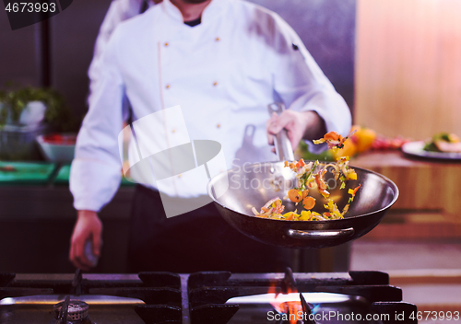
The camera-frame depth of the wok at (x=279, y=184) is 54 inches.
